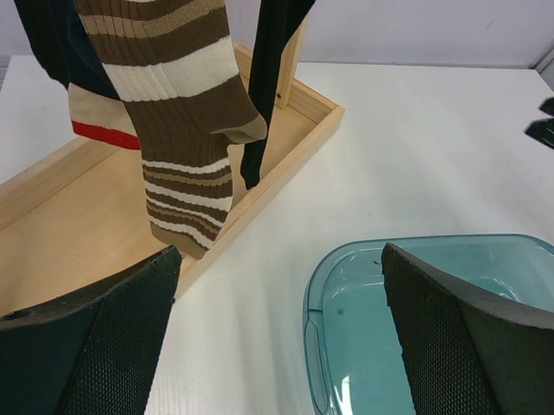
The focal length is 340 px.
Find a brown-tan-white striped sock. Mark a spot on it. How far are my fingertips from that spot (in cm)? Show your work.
Where the fingertips would meet: pixel (278, 251), depth ≈ 14.9 cm
Brown-tan-white striped sock: pixel (164, 51), depth ≈ 16.7 cm
Forward = object depth − fingertip depth = 16.7 − 14.9 = 1.8 cm
Right of the fingertips ≈ -5.6 cm
Down from the fingertips ≈ -9.7 cm
Distance = √(forward² + right² + down²) = √(1.8² + (-5.6)² + (-9.7)²) = 11.3 cm
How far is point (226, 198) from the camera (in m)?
0.287
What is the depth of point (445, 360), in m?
0.090
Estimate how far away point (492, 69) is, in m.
0.779
